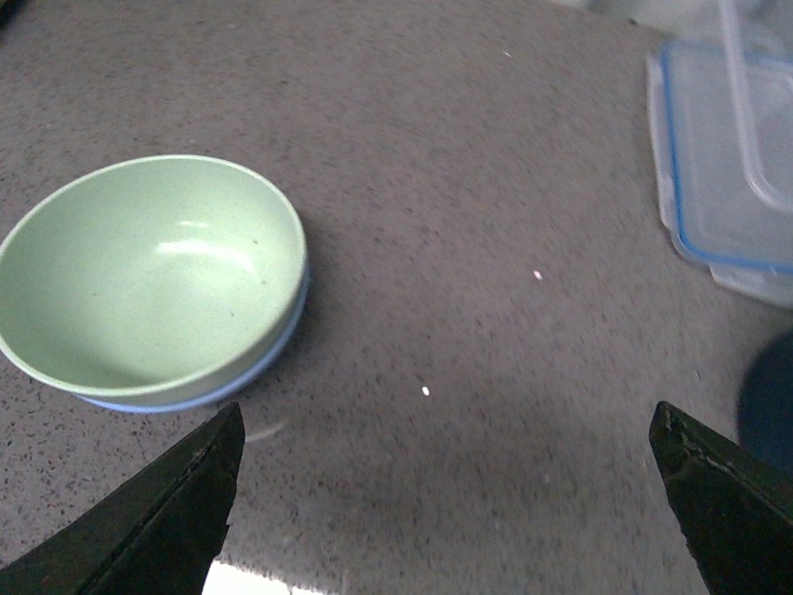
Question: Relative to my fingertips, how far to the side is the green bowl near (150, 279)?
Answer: 15.1cm to the left

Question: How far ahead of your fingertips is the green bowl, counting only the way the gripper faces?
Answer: roughly 17.7cm

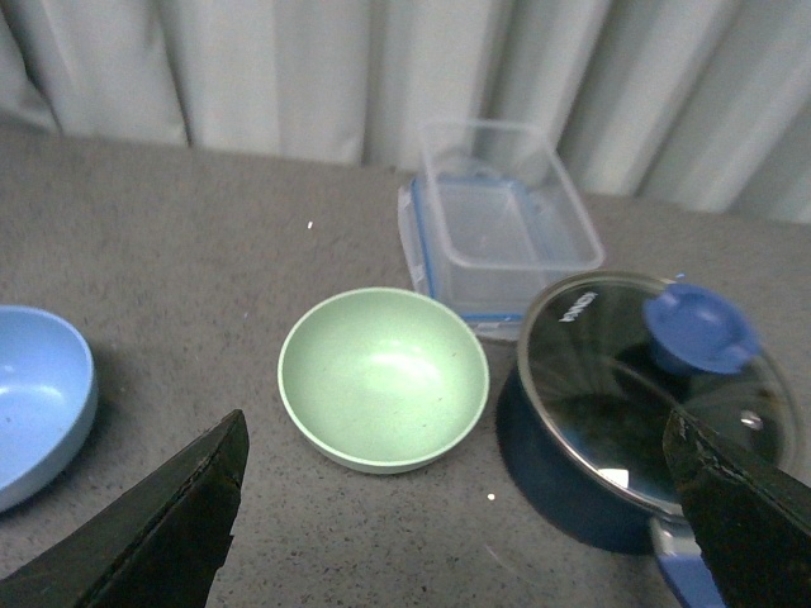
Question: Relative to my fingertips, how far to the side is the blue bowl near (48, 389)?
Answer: 24.8cm to the left

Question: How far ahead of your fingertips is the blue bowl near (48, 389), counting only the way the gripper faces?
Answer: roughly 18.6cm

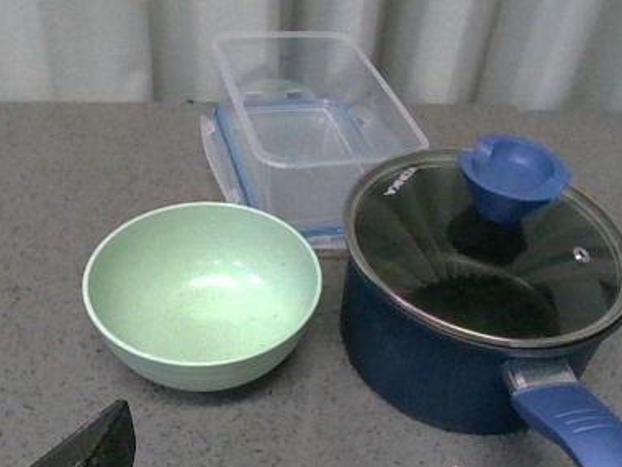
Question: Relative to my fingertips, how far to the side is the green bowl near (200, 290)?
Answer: 9.9cm to the left

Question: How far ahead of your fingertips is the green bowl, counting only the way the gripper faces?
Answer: roughly 28.6cm

